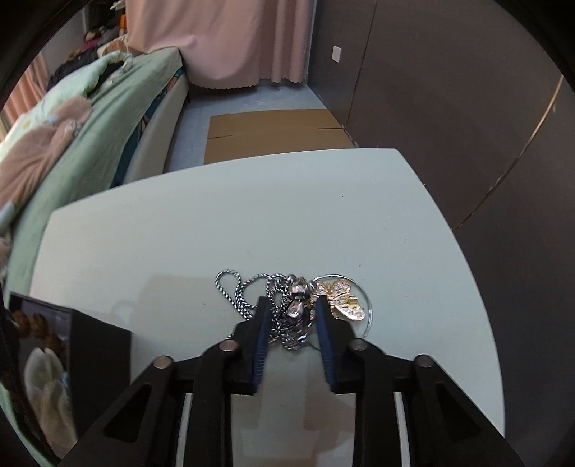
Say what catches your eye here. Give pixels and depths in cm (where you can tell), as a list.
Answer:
- white table [215,215]: 16.2 cm
- thin wire hoop [370,316]
- gold butterfly brooch [343,300]: 13.5 cm
- bunched silver chain necklace [288,316]

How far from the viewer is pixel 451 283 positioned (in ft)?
0.47

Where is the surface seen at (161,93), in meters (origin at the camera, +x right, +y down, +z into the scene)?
(-0.515, -0.614, 0.608)

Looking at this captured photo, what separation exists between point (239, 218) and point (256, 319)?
0.09 meters

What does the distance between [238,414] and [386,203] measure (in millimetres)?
192

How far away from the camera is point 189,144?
2.921 feet

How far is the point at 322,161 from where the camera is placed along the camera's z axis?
197mm

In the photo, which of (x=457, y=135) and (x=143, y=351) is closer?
(x=143, y=351)

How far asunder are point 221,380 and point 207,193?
152 millimetres

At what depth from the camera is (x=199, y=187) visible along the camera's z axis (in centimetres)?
17.5

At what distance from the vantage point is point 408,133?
22.70 inches

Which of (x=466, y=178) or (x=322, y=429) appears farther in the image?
(x=466, y=178)

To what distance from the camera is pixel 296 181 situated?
18.3cm

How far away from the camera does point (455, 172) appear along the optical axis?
1.445ft

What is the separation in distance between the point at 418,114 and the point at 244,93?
1.14m

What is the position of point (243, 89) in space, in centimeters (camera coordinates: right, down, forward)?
(-32.7, -109.5, 122.4)

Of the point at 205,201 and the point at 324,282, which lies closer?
the point at 324,282

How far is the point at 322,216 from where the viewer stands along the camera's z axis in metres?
0.17
